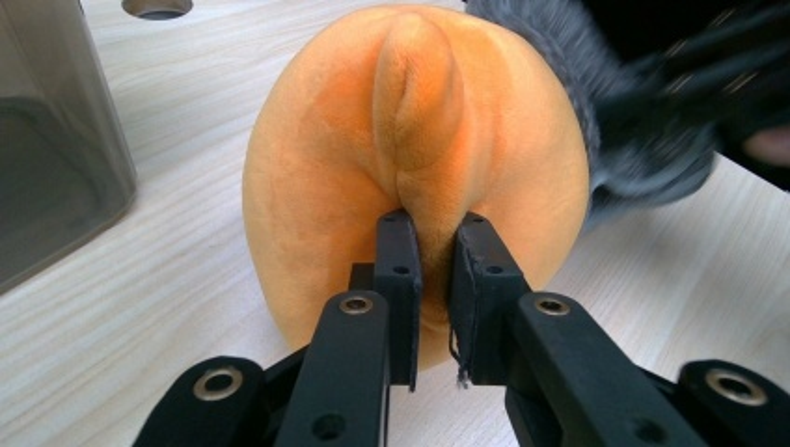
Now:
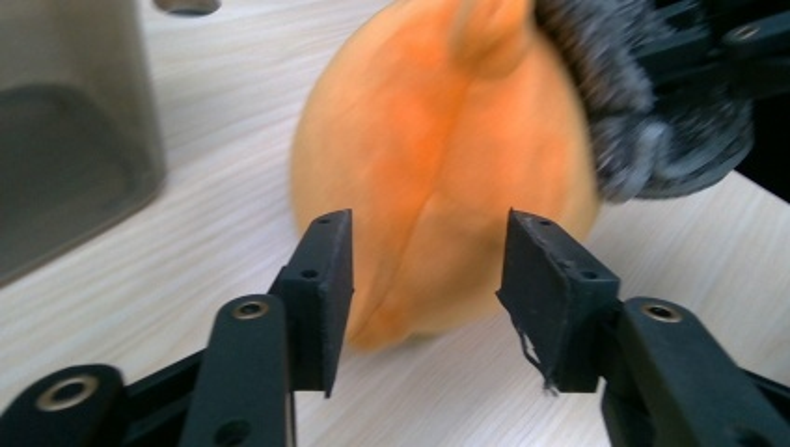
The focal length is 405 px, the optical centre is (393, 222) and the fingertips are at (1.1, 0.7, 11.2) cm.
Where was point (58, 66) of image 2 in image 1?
[20, 79]
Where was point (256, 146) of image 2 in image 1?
[229, 154]
